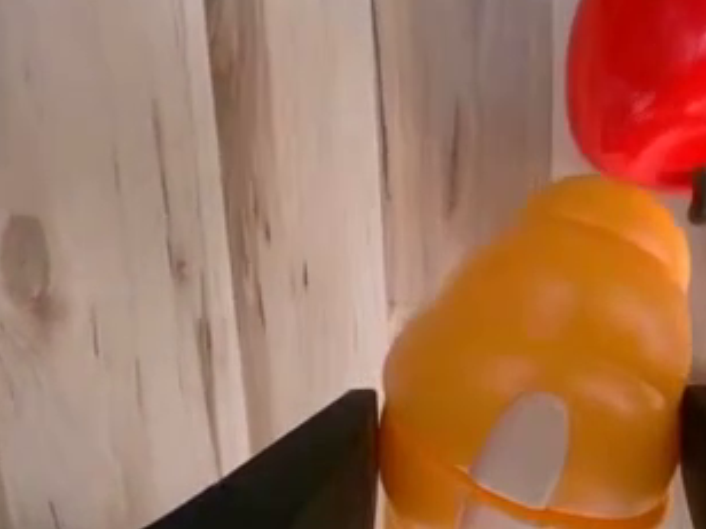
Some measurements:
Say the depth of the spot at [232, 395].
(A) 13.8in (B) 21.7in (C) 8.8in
C

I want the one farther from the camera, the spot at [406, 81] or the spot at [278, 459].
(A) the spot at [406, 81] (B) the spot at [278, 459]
A

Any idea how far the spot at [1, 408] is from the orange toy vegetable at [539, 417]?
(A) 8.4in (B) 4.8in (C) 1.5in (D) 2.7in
A

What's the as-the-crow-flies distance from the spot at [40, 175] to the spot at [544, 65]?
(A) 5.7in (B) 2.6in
A

